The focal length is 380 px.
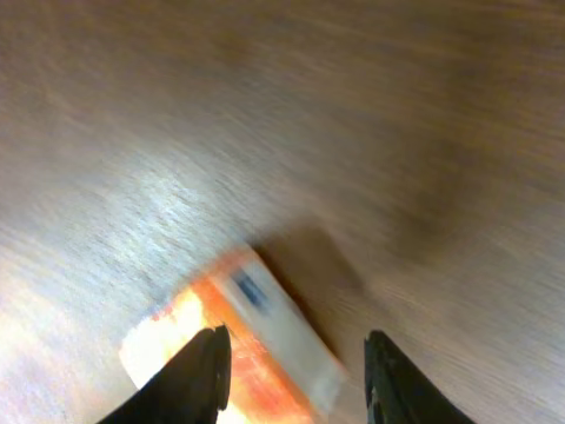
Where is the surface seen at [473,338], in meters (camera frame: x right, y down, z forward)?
(0.050, 0.033, 0.099)

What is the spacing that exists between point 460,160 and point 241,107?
61 millimetres

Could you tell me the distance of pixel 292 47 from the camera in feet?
0.318

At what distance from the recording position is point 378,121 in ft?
0.304

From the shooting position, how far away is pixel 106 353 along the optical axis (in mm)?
208

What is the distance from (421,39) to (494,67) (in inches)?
0.64

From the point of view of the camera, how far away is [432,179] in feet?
0.298

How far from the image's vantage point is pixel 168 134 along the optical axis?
12.9 centimetres

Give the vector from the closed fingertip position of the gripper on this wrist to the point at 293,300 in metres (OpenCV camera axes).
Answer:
(0.003, -0.005, 0.031)

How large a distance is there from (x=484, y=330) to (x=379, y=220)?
3.9cm

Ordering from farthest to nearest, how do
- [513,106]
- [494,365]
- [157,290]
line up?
1. [157,290]
2. [494,365]
3. [513,106]

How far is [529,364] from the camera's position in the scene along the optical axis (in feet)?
0.309

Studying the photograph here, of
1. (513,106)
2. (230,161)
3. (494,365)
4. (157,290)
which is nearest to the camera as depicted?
(513,106)

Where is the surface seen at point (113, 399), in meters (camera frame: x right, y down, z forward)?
(-0.099, 0.110, 0.223)

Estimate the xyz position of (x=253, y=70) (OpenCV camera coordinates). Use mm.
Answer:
(-8, -39, 105)

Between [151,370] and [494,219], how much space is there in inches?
4.77

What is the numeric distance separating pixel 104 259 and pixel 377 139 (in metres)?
0.139

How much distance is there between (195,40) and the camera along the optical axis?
11.1 centimetres

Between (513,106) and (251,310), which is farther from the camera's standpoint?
(251,310)

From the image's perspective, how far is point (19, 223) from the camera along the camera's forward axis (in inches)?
8.11

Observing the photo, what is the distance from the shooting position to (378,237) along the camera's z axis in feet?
0.338

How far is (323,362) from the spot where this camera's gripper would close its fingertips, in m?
0.032

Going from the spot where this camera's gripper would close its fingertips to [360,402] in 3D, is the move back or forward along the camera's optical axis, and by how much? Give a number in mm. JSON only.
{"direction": "forward", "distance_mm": 32}

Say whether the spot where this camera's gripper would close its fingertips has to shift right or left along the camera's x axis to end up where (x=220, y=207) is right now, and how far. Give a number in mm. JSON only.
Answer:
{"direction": "left", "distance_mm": 22}

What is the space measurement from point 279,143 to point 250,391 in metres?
0.074

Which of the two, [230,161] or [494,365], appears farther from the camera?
[230,161]

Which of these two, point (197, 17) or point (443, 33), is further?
point (197, 17)
